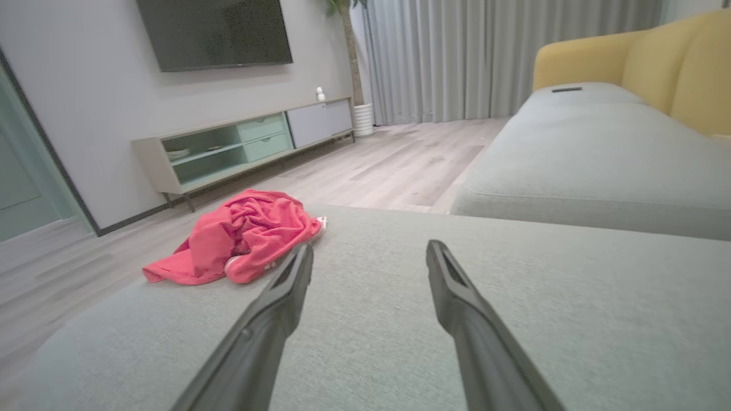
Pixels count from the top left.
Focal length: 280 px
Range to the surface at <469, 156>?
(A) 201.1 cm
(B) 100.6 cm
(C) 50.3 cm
(A) 201.1 cm
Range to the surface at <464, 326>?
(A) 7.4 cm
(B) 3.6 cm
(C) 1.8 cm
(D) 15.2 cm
(A) 7.4 cm
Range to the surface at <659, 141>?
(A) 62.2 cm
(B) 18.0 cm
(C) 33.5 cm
(A) 62.2 cm
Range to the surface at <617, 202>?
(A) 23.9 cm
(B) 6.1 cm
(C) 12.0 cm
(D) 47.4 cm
(D) 47.4 cm
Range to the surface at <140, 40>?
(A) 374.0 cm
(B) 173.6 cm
(B) 173.6 cm
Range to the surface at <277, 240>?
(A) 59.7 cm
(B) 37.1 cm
(B) 37.1 cm
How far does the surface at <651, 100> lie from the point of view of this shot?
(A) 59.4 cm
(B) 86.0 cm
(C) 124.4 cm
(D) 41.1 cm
(C) 124.4 cm
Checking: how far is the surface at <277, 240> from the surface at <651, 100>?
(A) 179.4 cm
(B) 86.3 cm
(A) 179.4 cm
